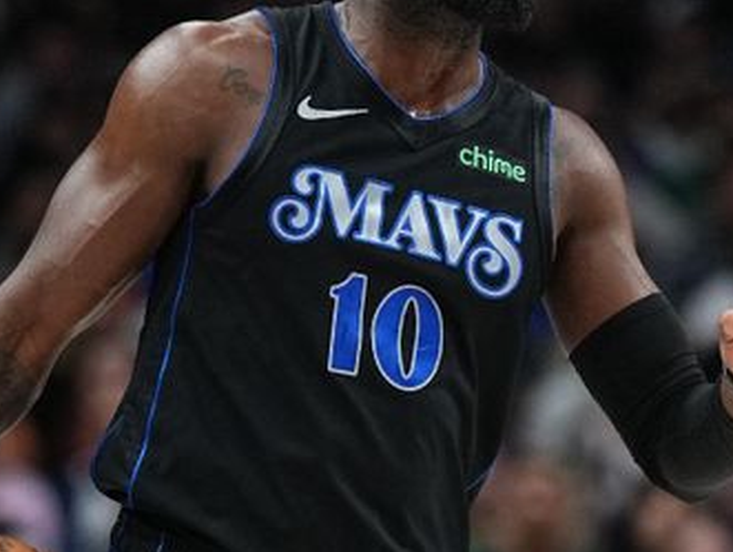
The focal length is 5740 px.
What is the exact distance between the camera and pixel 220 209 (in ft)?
28.6

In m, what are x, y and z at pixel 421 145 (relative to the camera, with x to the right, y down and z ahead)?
(0.09, -0.20, 8.86)

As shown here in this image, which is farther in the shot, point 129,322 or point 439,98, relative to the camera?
point 129,322

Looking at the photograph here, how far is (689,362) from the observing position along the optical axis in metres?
9.16

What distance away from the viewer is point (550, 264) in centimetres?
915

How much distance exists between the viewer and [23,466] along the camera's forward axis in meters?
20.5

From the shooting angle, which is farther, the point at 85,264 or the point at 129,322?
the point at 129,322

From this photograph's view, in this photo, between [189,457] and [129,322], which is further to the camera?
[129,322]

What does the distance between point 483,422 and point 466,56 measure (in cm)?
58

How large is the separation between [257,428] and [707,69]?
18.4 meters

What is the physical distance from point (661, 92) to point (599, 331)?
56.5ft

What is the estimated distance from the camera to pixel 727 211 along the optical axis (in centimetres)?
2466

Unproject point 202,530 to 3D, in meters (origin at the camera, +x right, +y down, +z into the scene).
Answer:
(-0.25, 0.38, 8.58)

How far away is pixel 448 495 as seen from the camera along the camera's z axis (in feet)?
29.0

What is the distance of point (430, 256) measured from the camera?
28.6 feet

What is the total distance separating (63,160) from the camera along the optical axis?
24.2 m

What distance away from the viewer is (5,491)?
20.1 m

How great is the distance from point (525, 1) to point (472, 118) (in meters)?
0.27

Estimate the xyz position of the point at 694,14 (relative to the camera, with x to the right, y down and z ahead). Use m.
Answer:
(1.57, -1.25, 27.59)

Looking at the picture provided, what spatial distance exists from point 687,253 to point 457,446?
15796 millimetres

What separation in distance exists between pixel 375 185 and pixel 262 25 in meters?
0.37
